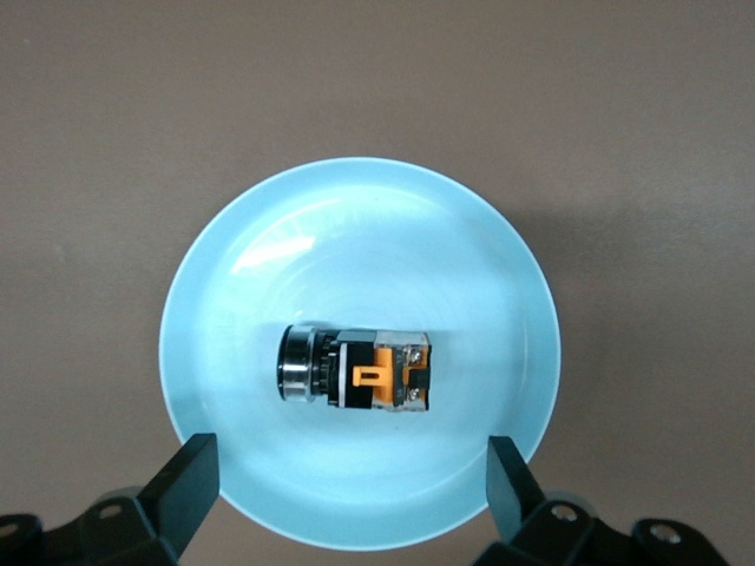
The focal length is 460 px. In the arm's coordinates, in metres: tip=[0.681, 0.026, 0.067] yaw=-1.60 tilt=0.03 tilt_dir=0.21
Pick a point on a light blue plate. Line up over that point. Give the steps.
Light blue plate: pixel (362, 242)
Where the gripper would land: (361, 405)
Error right in the image ≈ 0.003 m
Error up in the image ≈ 0.081 m
Image right, in the arm's axes = (cos(yaw), sin(yaw)) = (cos(-1.60), sin(-1.60)) = (-0.029, -1.000)
Image up, in the arm's axes = (-sin(yaw), cos(yaw)) = (1.000, -0.029)
Move = error right × image right + error up × image up = 0.003 × (-0.029, -1.000) + 0.081 × (1.000, -0.029) = (0.081, -0.005) m
Goal = tip + move = (0.681, 0.026) + (0.081, -0.005) = (0.762, 0.021) m
Length of the move = √(0.081² + (-0.005)²) = 0.081 m
Lined up to begin with (within 0.02 m)? 0.081 ≥ 0.02, so no
